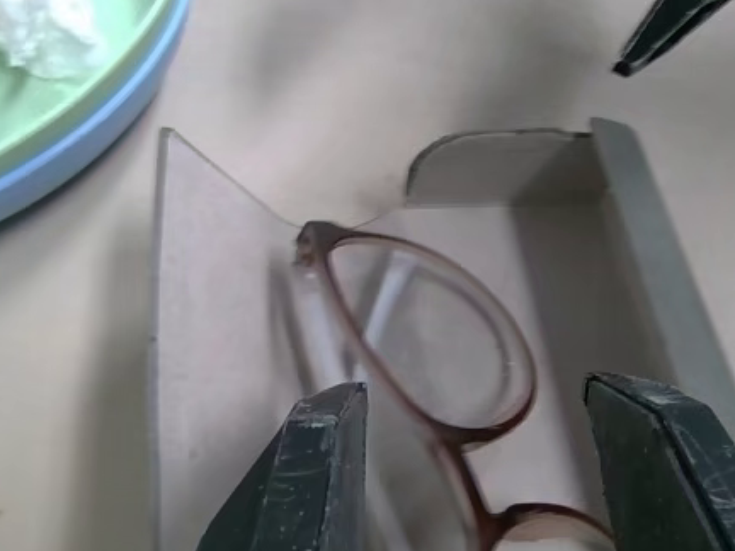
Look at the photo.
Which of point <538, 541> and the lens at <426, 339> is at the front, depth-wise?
point <538, 541>
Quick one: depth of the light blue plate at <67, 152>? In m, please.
0.166
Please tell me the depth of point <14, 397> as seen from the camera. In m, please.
0.163
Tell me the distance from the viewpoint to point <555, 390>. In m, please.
0.154
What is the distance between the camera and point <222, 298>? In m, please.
0.148
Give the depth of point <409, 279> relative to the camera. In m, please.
0.162
